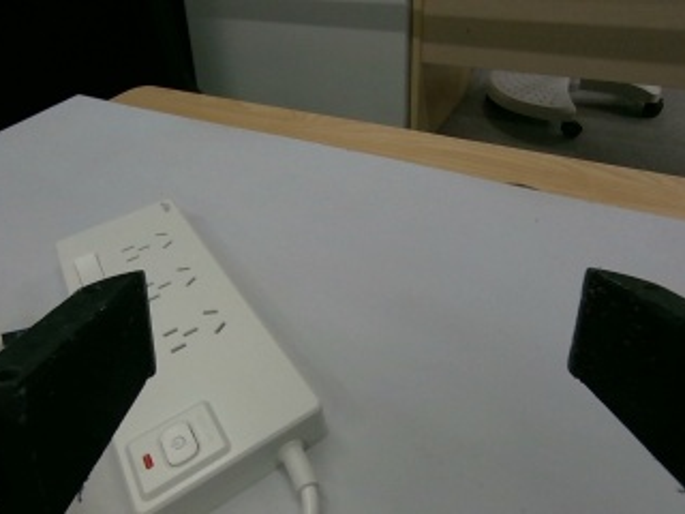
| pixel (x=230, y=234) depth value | 345 mm |
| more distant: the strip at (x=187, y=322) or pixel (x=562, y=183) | pixel (x=562, y=183) |
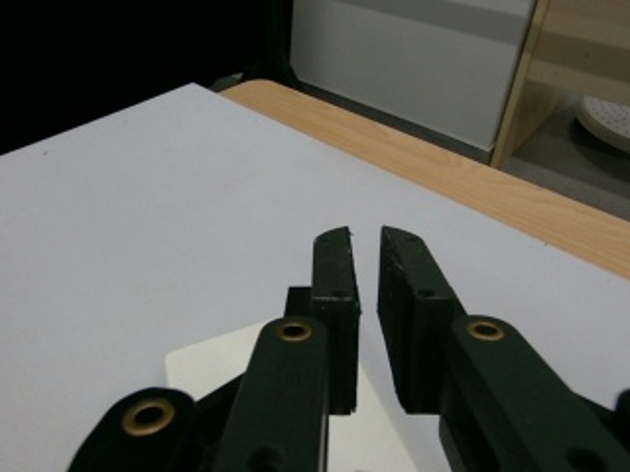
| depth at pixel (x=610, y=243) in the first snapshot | 313 mm |
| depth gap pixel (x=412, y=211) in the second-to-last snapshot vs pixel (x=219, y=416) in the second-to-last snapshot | 149 mm |
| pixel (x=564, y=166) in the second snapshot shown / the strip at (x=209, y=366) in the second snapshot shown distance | 1562 mm |
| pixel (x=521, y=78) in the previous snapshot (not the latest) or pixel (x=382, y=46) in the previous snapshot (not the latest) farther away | pixel (x=521, y=78) in the previous snapshot (not the latest) |
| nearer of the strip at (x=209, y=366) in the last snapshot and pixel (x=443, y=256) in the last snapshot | the strip at (x=209, y=366) in the last snapshot |
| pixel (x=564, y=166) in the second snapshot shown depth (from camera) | 1437 mm |
